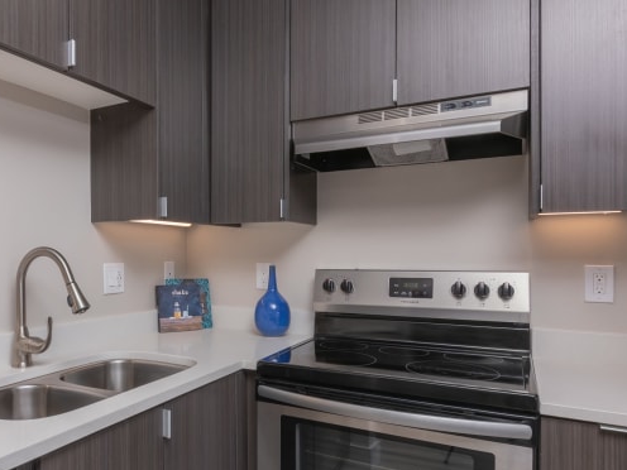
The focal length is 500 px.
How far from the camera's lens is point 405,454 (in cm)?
144

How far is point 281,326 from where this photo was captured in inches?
85.0

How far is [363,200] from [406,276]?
39cm

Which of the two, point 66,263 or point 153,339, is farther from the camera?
point 153,339

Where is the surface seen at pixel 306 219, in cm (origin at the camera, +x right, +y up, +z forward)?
(-4, 6, 216)

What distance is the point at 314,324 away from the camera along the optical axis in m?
2.16

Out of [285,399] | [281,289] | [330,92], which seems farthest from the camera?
[281,289]

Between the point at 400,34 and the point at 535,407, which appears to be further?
the point at 400,34

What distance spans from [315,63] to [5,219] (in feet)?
4.00

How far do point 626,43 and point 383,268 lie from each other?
3.51 feet

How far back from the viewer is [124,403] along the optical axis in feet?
3.82

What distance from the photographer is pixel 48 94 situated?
1721mm

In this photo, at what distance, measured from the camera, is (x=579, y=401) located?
134 cm

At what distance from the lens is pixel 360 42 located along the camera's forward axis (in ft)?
6.11

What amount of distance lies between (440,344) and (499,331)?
210mm

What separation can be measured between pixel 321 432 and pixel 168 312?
39.0 inches

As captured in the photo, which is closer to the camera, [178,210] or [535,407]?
[535,407]

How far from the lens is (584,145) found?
1.57 meters

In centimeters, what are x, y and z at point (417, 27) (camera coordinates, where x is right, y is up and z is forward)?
(34, 70, 178)

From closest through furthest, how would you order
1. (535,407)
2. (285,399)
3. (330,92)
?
(535,407) → (285,399) → (330,92)

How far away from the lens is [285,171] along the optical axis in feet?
6.43

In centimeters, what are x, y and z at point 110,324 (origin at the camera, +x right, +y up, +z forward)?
(-83, -36, 195)

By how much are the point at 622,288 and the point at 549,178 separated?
0.51 metres
